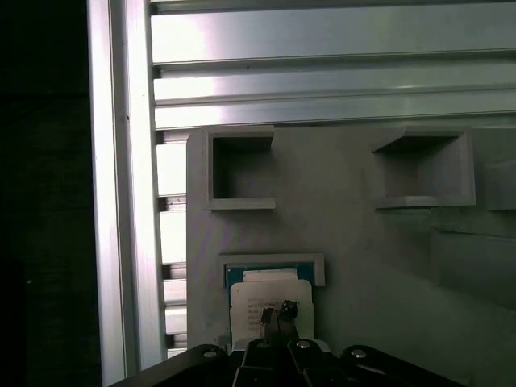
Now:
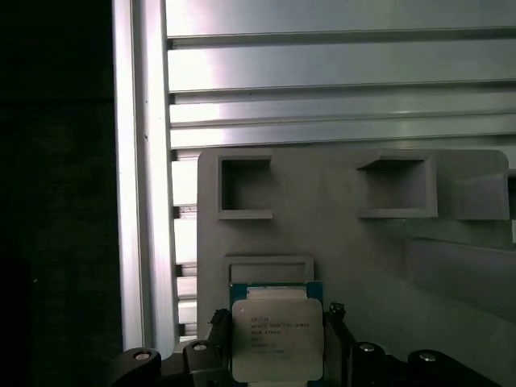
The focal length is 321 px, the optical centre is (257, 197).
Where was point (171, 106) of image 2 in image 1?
[155, 81]
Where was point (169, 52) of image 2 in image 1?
[153, 18]
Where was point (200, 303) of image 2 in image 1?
[190, 310]
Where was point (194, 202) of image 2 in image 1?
[183, 192]
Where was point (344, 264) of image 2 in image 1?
[359, 262]
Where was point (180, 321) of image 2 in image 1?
[167, 330]
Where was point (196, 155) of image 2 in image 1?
[184, 137]
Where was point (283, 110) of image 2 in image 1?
[286, 84]
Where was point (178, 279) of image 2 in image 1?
[165, 282]
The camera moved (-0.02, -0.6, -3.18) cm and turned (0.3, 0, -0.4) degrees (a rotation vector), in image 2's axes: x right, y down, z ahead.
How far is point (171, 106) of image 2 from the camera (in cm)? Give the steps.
In image 1: (155, 81)
Lens distortion: small
Corrected for the turn = (155, 81) rotated by (-0.3, 0, 0.4) degrees = (156, 82)
Shift in y = 82 − 106 = -24 px
Pixels from centre = 82 − 197 = -115 px
Depth = (focal length × move down − pixels from centre × move ahead) / shift = (321 × (-0.6) − (-115) × (-3.18)) / (-24) = (-192.6 − 365.7) / (-24) = -558.3 / (-24) = 23.3 cm
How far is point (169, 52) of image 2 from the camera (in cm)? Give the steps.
In image 1: (153, 18)
Lens distortion: small
Corrected for the turn = (153, 18) rotated by (-0.3, 0, 0.4) degrees = (155, 19)
Shift in y = 19 − 52 = -33 px
Pixels from centre = 19 − 197 = -178 px
Depth = (focal length × move down − pixels from centre × move ahead) / shift = (321 × (-0.6) − (-178) × (-3.18)) / (-33) = (-192.6 − 566.04) / (-33) = -758.64 / (-33) = 23.0 cm
